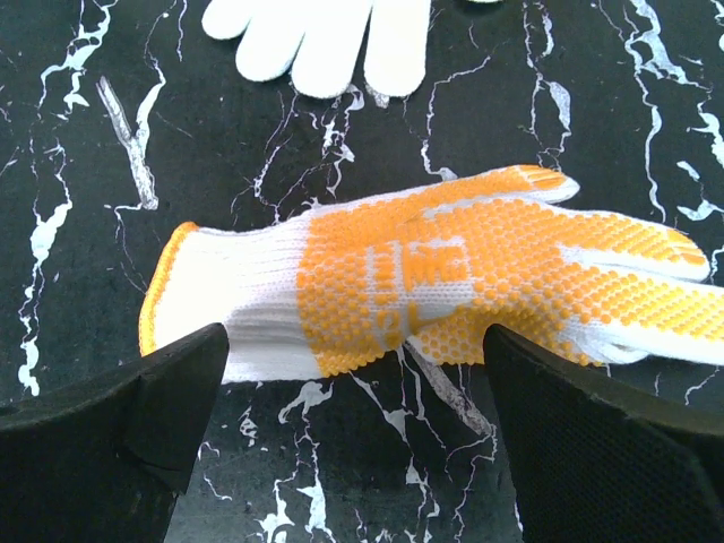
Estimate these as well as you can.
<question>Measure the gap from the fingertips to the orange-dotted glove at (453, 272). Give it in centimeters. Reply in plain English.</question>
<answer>Straight-line range from the fingertips to the orange-dotted glove at (453, 272): 3.8 centimeters.</answer>
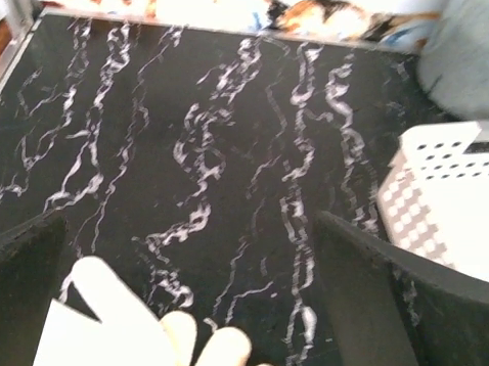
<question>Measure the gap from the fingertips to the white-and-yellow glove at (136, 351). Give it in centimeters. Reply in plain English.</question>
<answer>Straight-line range from the fingertips to the white-and-yellow glove at (136, 351): 19.0 centimeters.</answer>
